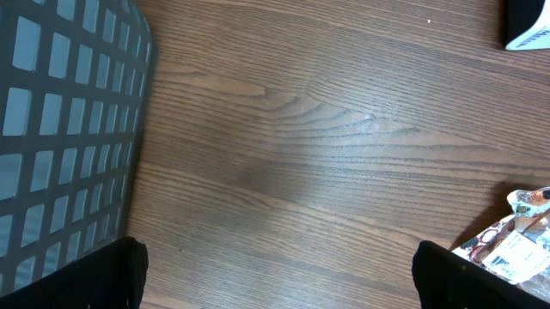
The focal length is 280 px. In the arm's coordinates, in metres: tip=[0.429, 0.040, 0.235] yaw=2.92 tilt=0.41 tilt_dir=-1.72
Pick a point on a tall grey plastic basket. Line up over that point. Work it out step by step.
Tall grey plastic basket: pixel (79, 46)
Where the gripper would land: (280, 173)
Offset right in the image ≈ -0.139 m
Offset up in the image ≈ 0.102 m
Image right, in the arm's axes = (cos(yaw), sin(yaw)) = (cos(2.92), sin(2.92)) = (-0.976, 0.220)
Image up, in the arm's axes = (-sin(yaw), cos(yaw)) = (-0.220, -0.976)
Move = offset right * image right + offset up * image up = -0.139 * (-0.976, 0.220) + 0.102 * (-0.220, -0.976) = (0.113, -0.130) m
Target = tip + move = (0.429, 0.040) + (0.113, -0.130) = (0.542, -0.090) m
Distance to move = sqrt(0.113^2 + (-0.130)^2) = 0.172 m
Lined up before moving (within 0.02 m)? 0.172 >= 0.02, so no
